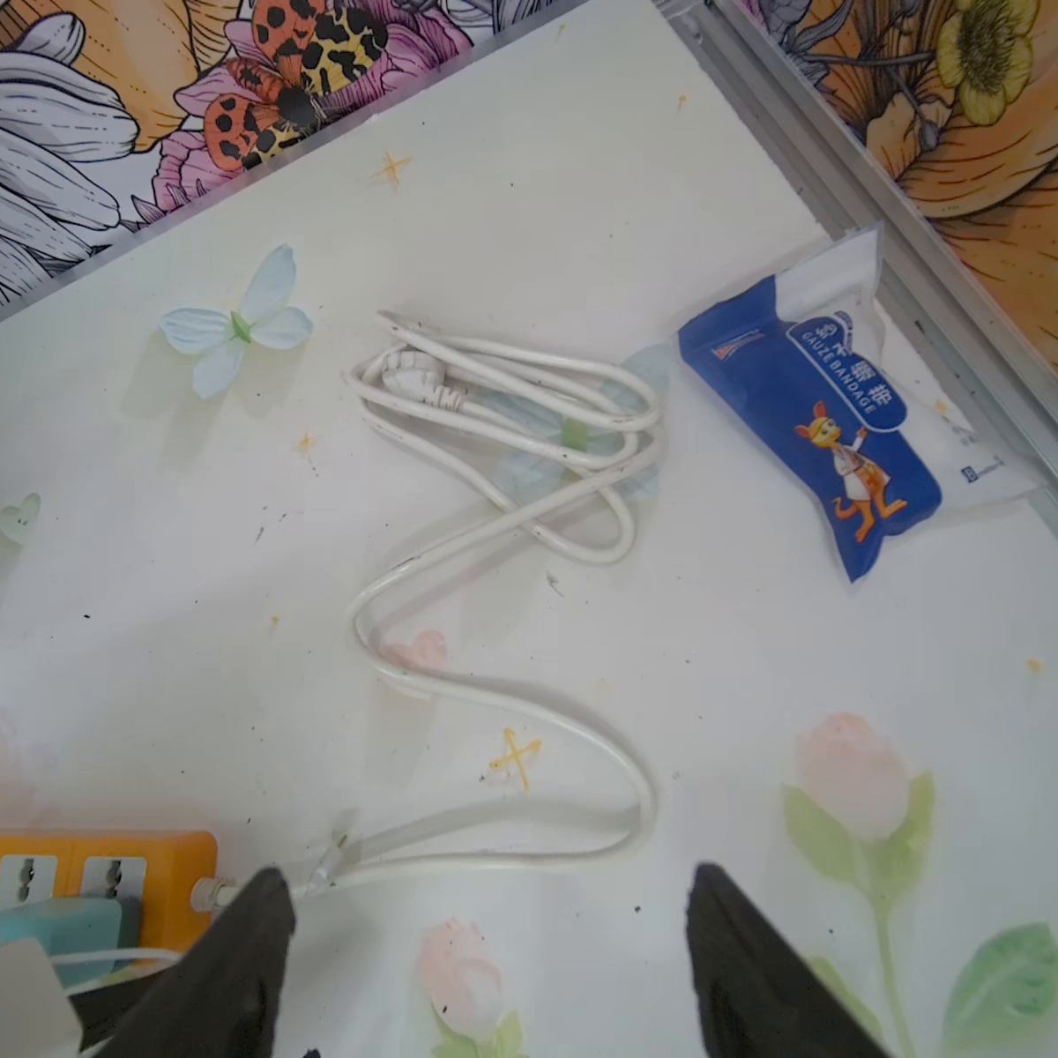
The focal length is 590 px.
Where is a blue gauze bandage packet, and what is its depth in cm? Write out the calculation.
Location: (780, 346)
Opposite edges: (771, 276), (919, 522)
Span in the image = sqrt((919 - 771)**2 + (522 - 276)**2) = 287 px
True span ~ 13.0 cm
Depth = focal length * true span / span in the image = 590 * 13.0 / 287 = 26.7 cm
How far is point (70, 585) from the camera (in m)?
0.37
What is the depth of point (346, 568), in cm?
33.4
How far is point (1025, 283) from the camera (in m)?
0.32
